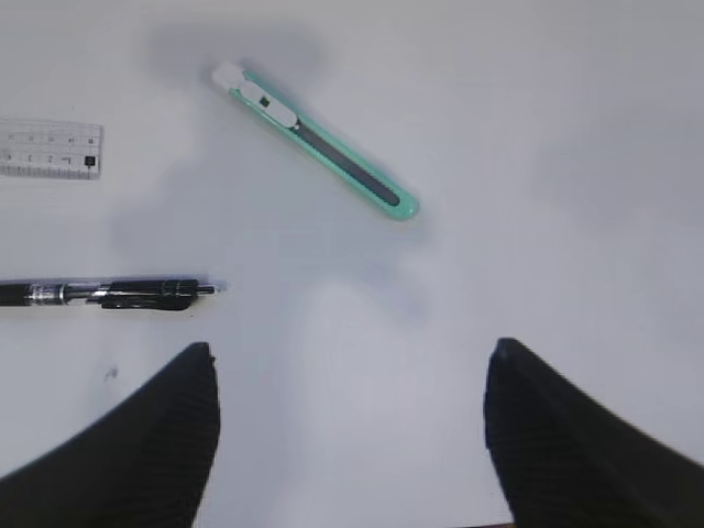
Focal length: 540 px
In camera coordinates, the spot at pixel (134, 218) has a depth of 29 cm.
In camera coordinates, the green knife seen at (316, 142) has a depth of 28 cm.
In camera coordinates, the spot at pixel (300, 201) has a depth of 29 cm.
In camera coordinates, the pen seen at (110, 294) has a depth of 28 cm.
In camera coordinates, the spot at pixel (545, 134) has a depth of 29 cm.
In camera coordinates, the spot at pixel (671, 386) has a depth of 29 cm.
